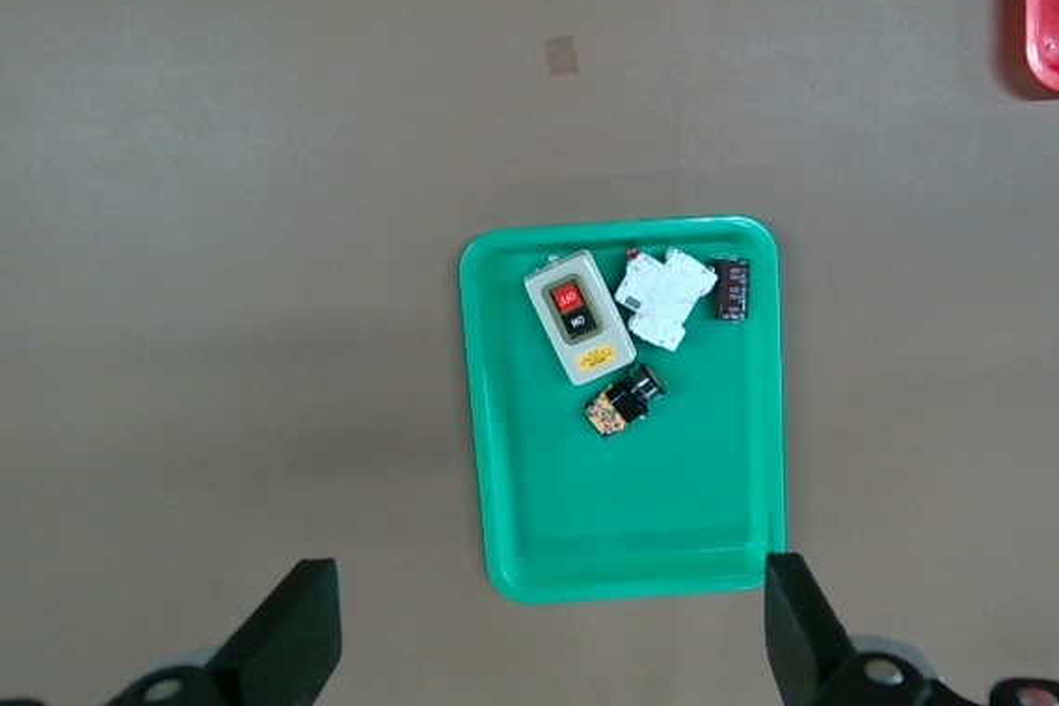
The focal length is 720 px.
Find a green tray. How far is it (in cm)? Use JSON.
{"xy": [663, 507], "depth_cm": 65.4}
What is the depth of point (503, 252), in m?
0.605
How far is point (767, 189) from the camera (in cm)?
61.4
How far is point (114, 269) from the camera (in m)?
0.618
